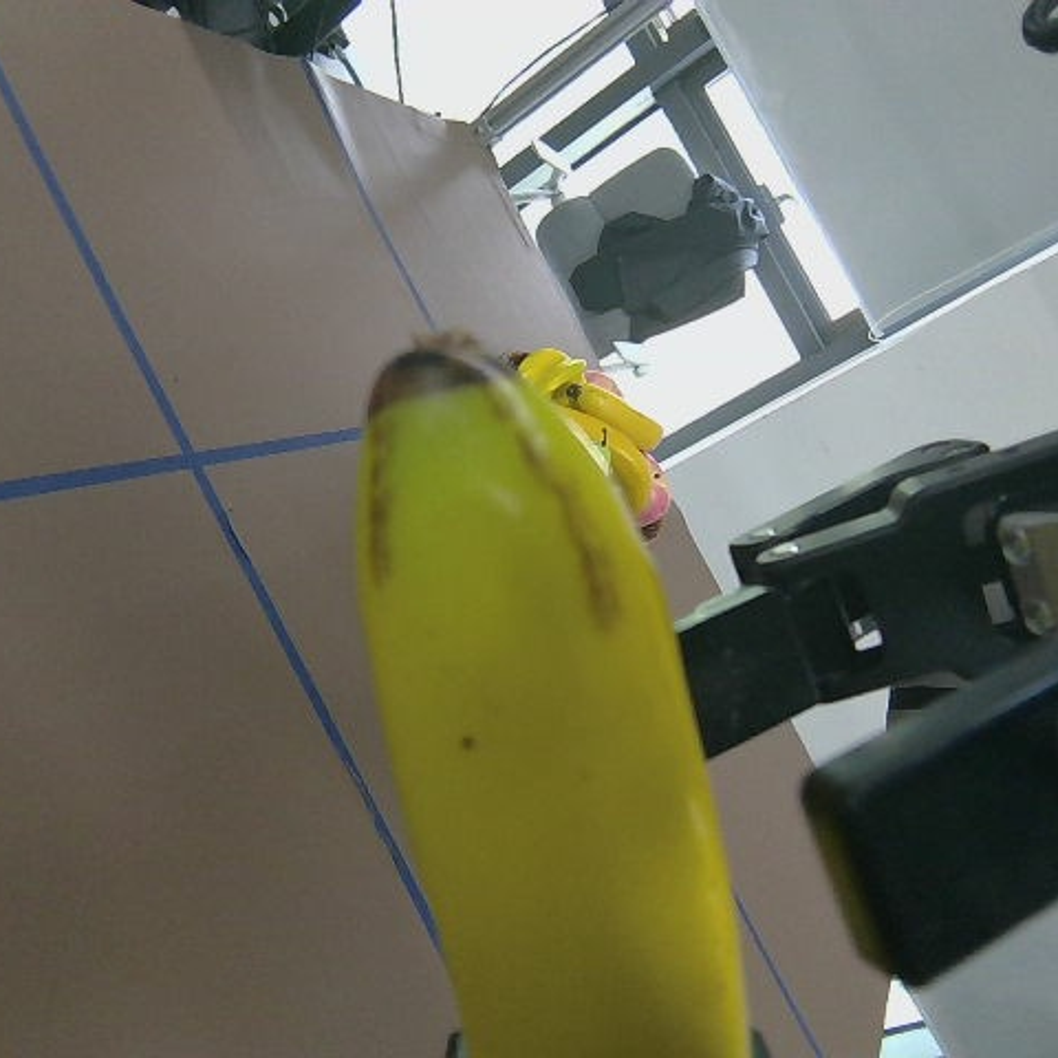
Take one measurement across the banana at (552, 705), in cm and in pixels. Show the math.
Physical span ~ 3.3 cm
Endpoints: (388, 745), (682, 675)
Apparent span = sqrt((682 - 388)**2 + (745 - 675)**2) = 302 px
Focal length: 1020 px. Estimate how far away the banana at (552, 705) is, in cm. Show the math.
Depth = focal length * physical span / apparent span = 1020 * 3.3 / 302 = 11.1 cm
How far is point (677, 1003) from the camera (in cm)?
10.7
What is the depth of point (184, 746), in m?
0.549
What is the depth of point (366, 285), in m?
0.942
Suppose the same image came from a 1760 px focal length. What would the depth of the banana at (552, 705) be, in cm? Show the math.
Depth = focal length * physical span / apparent span = 1760 * 3.3 / 302 = 19.2 cm
